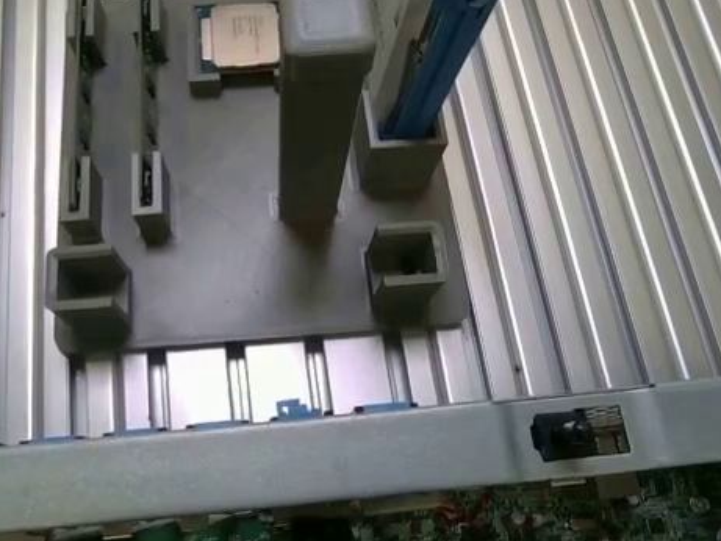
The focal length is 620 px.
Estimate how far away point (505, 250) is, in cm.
32.7
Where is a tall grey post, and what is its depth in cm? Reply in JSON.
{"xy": [327, 28], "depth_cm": 19.1}
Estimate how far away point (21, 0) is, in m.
0.378
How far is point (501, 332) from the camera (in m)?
0.311
